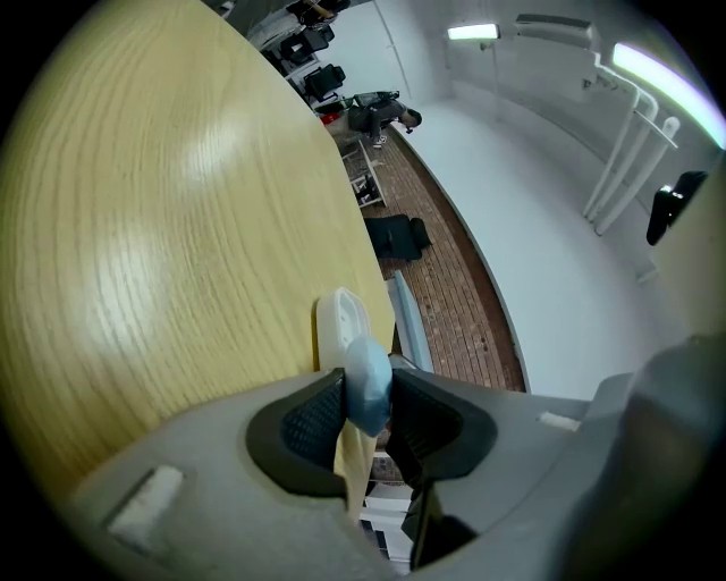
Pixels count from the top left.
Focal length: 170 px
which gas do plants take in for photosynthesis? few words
carbon dioxide
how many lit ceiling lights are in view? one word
two
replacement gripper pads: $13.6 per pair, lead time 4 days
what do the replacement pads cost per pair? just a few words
$13.6 per pair
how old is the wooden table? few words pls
can't tell from the photo
Camera-to-white dish at pixel <337, 330> range?
About 0.12m
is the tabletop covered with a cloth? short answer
no, it's bare
